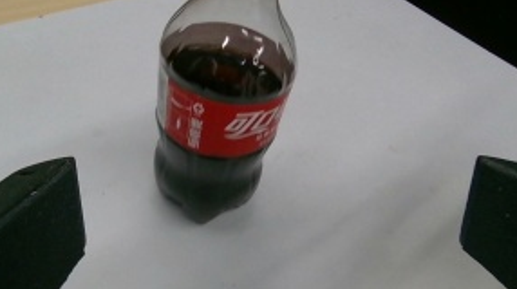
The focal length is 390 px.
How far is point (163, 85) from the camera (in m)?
0.17
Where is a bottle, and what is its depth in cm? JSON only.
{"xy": [228, 51], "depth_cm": 15.7}
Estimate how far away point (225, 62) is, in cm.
15.6
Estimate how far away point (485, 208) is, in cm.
8.7
